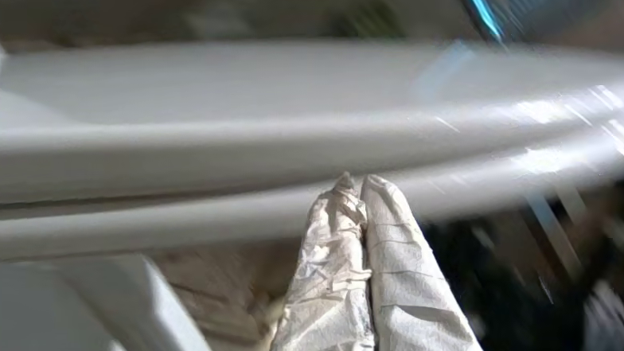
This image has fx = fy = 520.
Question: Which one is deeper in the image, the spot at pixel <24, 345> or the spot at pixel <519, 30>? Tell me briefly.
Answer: Farther: the spot at pixel <519, 30>

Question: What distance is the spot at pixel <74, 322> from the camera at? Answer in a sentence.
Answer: I'd say 51.2 centimeters.

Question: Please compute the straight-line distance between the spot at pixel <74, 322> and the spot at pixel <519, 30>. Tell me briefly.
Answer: Just about 163.5 centimeters.

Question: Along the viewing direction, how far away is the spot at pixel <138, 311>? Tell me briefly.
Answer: Looks like 50.9 centimeters.

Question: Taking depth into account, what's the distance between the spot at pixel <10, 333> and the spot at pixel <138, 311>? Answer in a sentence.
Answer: It's about 12.2 centimeters.

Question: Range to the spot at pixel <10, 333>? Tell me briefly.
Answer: 48.7 centimeters or so.

